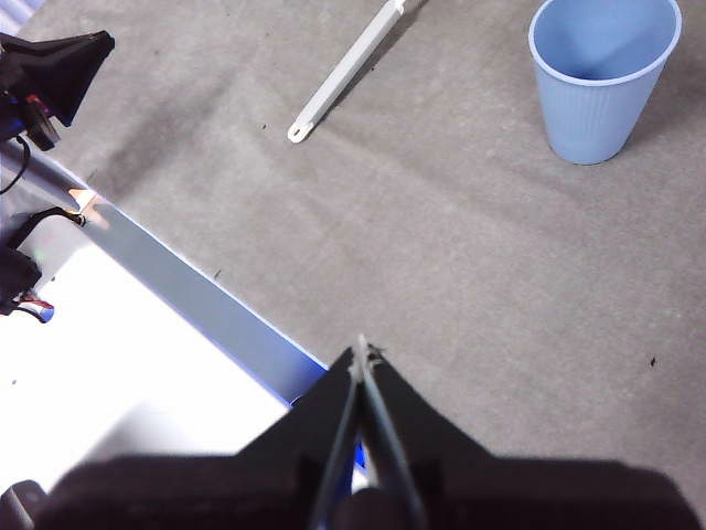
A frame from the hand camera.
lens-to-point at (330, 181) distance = 0.448 meters
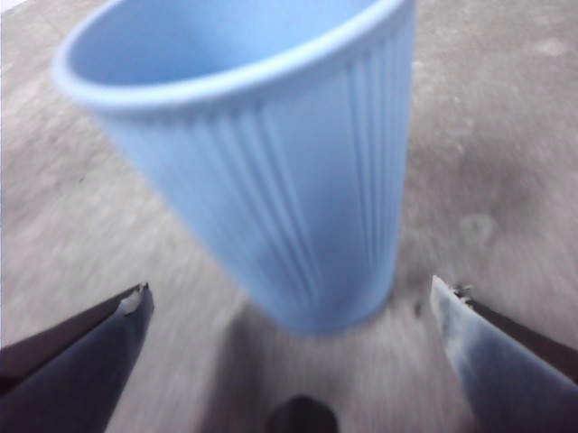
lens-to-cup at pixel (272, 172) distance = 0.078 meters
